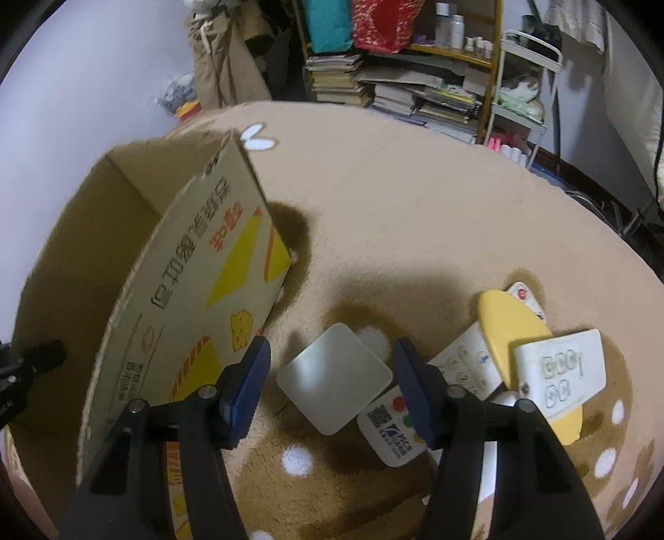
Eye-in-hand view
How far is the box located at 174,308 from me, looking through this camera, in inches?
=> About 3.2 in.
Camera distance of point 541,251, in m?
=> Depth: 0.162 m.
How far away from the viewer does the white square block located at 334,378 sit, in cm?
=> Close to 12.4 cm.
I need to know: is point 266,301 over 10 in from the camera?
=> Nope
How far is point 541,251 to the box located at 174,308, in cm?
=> My estimate is 25.2 cm.
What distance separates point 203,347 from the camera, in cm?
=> I'd estimate 10.2 cm.
